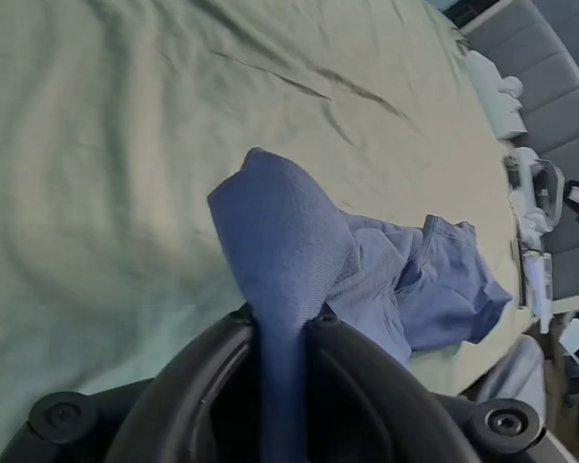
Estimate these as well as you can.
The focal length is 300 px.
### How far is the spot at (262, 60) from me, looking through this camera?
10.7 inches

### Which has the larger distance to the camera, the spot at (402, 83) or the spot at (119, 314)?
The spot at (402, 83)

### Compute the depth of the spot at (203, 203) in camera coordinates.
8.4 inches

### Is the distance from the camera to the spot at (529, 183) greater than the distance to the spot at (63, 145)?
Yes

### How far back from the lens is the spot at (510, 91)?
26.4 inches

